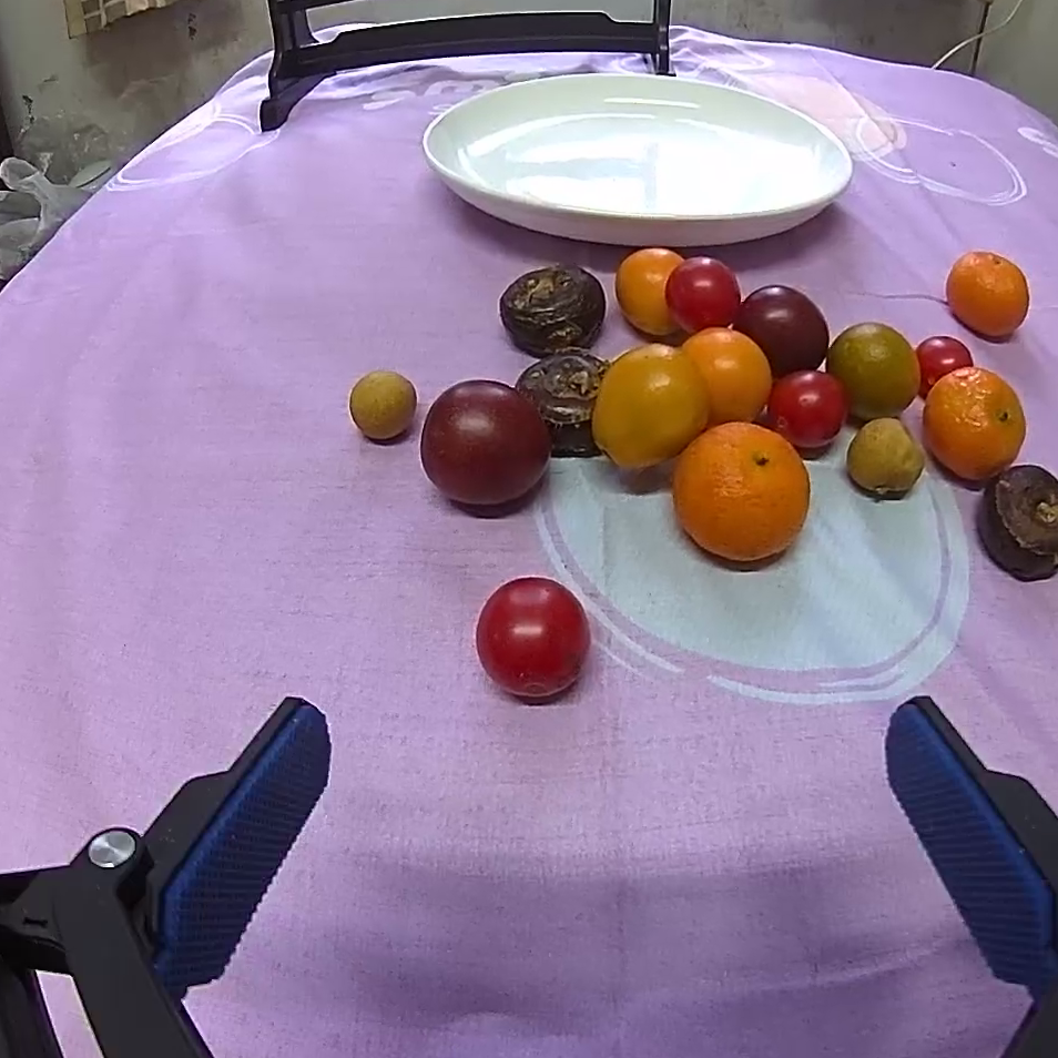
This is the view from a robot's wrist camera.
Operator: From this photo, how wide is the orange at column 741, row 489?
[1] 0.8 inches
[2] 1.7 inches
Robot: [2]
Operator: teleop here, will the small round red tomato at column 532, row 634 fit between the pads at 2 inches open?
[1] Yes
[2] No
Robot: [1]
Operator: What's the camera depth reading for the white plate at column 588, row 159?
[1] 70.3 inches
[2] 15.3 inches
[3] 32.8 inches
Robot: [2]
